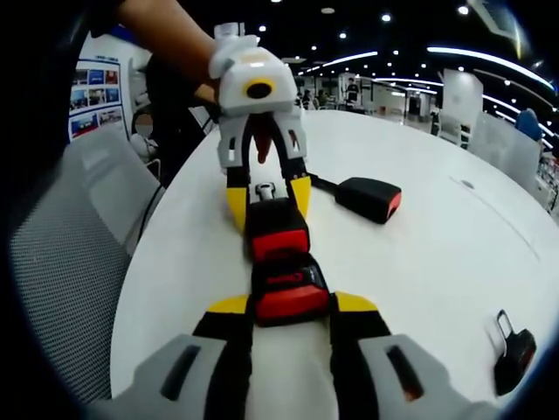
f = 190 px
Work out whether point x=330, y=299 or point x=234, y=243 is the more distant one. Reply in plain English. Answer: Checking point x=330, y=299 against point x=234, y=243, the farther from the camera turns out to be point x=234, y=243.
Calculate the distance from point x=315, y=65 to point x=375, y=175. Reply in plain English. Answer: The vector from point x=315, y=65 to point x=375, y=175 has a length of 6.752 meters.
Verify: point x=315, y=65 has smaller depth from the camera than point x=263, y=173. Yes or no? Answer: No
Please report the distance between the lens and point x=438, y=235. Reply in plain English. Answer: The camera sees point x=438, y=235 at a depth of 0.155 meters.
